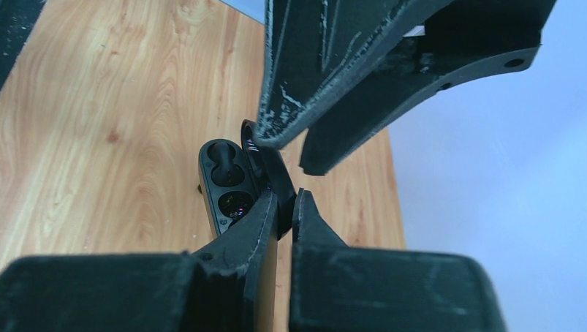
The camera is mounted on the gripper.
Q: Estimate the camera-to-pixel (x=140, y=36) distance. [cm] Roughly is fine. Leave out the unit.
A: 47
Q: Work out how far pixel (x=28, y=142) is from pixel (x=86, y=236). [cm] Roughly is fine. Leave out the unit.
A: 12
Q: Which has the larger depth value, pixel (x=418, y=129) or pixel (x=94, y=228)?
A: pixel (x=418, y=129)
